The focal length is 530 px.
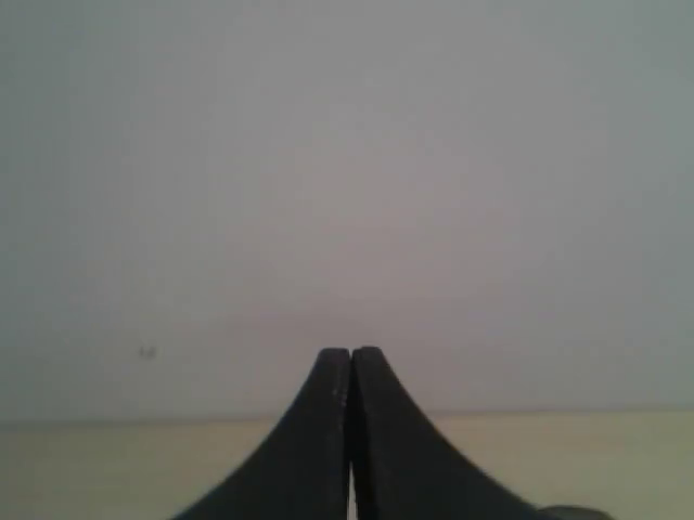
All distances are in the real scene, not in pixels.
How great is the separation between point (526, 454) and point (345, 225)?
27.1 centimetres

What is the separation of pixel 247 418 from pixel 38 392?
290 millimetres

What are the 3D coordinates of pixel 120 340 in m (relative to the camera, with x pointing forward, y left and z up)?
(0.613, 0.255, -0.115)

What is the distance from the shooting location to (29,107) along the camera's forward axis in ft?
1.521

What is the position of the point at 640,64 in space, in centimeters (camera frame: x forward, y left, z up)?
(35.5, -19.4, 11.5)

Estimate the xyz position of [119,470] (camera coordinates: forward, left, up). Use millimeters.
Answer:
(628, 262, -269)

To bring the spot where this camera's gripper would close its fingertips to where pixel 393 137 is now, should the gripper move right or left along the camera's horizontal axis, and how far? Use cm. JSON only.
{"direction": "right", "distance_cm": 3.6}

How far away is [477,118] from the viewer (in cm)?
39.3

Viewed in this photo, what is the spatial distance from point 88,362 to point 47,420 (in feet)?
0.551

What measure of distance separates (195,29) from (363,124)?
143 mm

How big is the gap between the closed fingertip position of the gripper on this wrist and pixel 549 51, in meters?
0.320

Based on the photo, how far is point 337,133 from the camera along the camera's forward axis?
1.377 feet

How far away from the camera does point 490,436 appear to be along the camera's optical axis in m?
0.526

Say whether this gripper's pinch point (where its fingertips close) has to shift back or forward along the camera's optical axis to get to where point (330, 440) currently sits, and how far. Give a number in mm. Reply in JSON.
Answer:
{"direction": "back", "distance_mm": 40}

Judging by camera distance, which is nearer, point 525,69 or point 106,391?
point 525,69

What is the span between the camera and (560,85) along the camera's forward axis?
372 millimetres

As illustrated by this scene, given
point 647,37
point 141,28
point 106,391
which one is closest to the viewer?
point 647,37

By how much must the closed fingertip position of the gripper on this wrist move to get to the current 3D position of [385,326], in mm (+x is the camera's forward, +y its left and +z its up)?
(399, -38, -51)

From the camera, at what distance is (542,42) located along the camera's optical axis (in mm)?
359

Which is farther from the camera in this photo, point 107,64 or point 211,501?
point 107,64

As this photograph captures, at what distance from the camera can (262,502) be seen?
64mm

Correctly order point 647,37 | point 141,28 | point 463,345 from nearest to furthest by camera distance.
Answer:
point 647,37
point 141,28
point 463,345

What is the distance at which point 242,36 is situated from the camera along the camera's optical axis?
39.7 centimetres

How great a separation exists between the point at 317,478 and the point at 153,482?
61.5cm

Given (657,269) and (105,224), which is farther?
(105,224)

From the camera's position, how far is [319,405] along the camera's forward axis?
9.0 centimetres

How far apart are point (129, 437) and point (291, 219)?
0.400 meters
